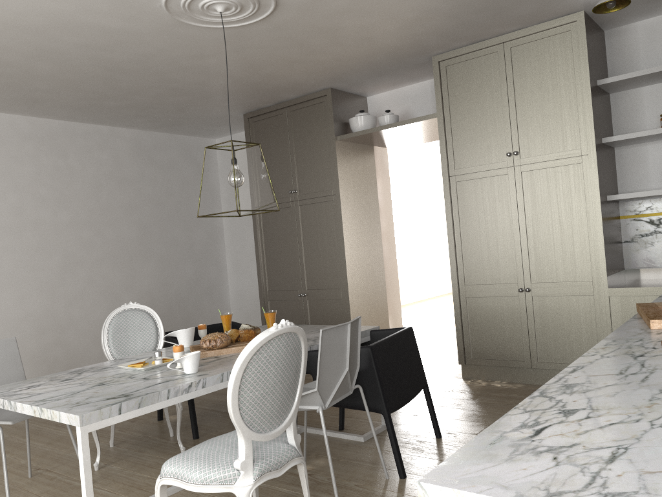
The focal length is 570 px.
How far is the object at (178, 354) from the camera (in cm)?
251.4
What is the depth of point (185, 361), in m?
2.33
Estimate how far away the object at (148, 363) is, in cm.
265.2
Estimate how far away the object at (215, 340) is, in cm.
280.7
